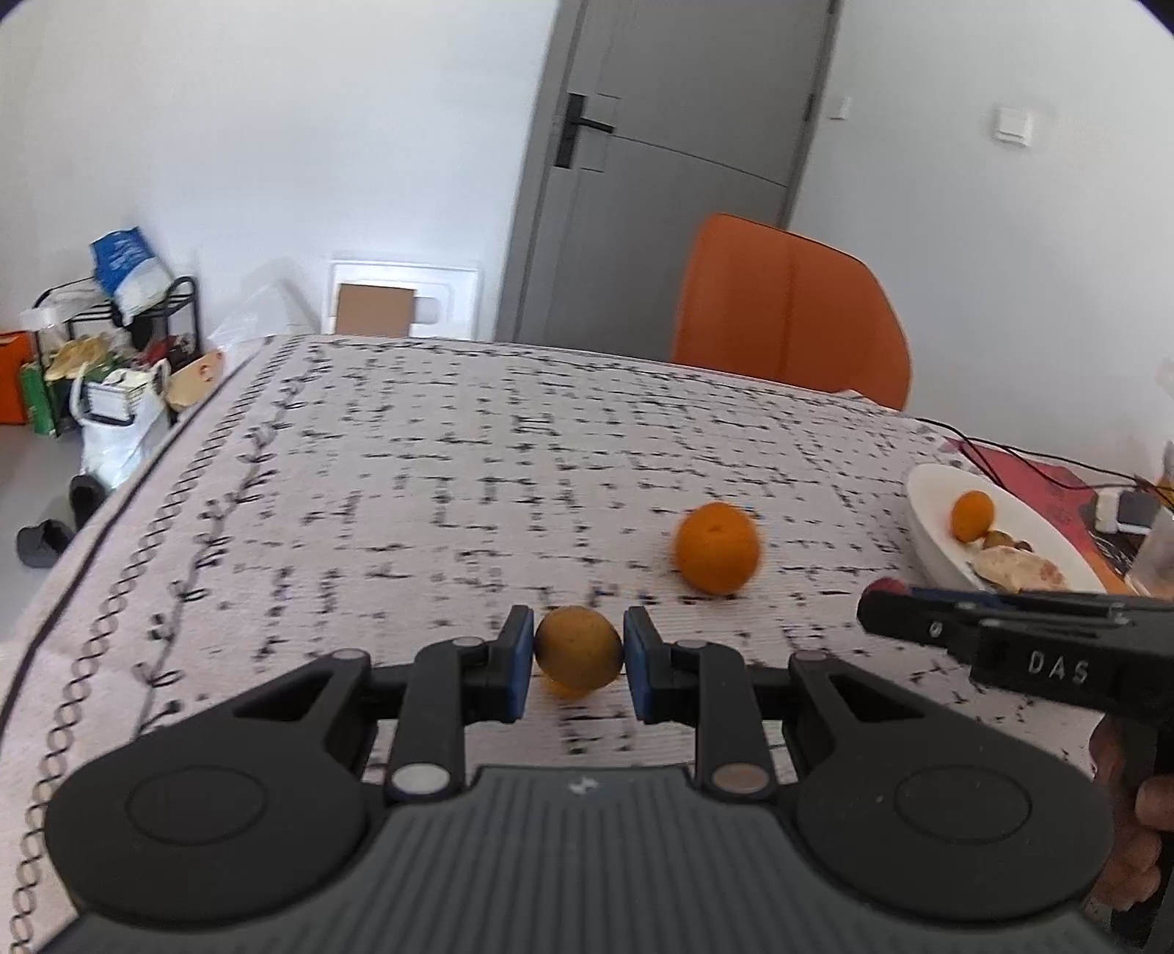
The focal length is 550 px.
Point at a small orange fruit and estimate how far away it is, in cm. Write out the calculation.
Pixel: (719, 551)
Edge pixels: (686, 517), (749, 580)
Apparent size = sqrt((749 - 686)**2 + (580 - 517)**2) = 89 px
Real size ~ 4.1 cm
Distance from the camera = focal length * real size / apparent size = 550 * 4.1 / 89 = 25.3 cm
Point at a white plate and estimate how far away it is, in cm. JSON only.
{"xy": [935, 485], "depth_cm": 34.4}
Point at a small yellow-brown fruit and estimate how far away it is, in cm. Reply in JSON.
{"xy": [577, 643], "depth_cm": 13.0}
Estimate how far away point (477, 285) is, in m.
1.540
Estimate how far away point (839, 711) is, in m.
0.072
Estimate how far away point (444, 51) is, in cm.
113.0
